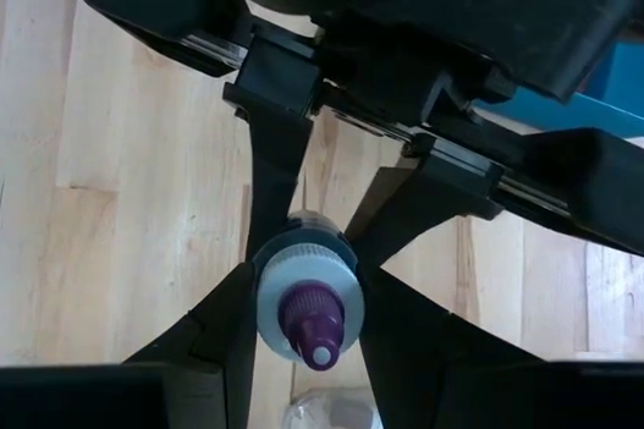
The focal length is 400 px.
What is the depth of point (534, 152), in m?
0.122
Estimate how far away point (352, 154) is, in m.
0.292
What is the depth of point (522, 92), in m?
0.261
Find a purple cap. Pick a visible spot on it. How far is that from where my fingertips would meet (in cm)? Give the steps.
Where the fingertips would meet: at (314, 285), depth: about 10.9 cm
Purple cap: at (309, 307), depth: about 8.5 cm
Ahead = object depth - fingertip depth = 8.5 - 10.9 = -2.4 cm
Right of the fingertips: about -0.3 cm
Down from the fingertips: about 0.1 cm
Total distance = sqrt(ahead^2 + right^2 + down^2) = sqrt((-2.4)^2 + (-0.3)^2 + 0.1^2) = 2.4 cm
